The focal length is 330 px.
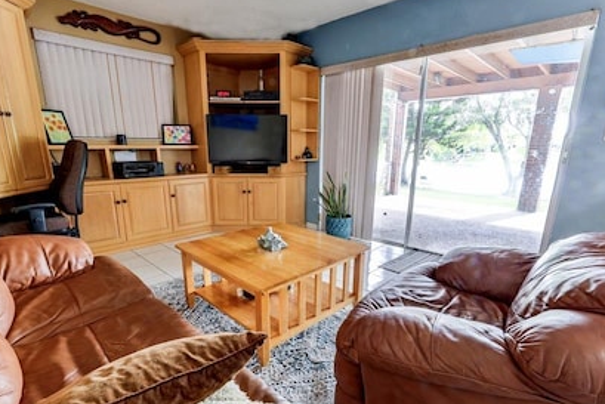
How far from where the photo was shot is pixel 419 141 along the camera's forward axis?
11.3 ft

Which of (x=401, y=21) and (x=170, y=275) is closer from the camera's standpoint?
(x=170, y=275)

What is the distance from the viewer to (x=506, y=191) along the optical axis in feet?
11.5

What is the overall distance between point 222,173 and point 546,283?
11.6 ft

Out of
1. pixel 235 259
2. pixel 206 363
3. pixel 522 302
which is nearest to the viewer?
pixel 206 363

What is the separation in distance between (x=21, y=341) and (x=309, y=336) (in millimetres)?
1315

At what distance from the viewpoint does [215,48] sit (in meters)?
3.74

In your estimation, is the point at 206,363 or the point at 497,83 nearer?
the point at 206,363

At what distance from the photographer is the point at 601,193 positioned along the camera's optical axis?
2463 mm

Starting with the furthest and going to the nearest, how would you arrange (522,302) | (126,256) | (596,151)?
(126,256), (596,151), (522,302)

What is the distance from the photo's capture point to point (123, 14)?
137 inches

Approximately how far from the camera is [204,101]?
386cm

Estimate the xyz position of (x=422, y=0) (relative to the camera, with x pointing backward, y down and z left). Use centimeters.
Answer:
(-318, -176, -104)

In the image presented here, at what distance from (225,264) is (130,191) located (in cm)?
209

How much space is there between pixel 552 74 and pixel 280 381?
3.13 metres

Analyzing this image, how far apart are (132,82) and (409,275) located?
3467 millimetres

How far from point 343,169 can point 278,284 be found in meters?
2.66

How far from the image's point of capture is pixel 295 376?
1531 mm

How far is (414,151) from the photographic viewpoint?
3.43 m

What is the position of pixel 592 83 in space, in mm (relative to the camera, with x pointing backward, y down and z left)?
(-2451, -785, -1952)

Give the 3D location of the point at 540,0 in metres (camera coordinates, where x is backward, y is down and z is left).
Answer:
(-2.64, -1.43, -1.70)

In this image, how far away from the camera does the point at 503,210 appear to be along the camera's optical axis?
4108mm
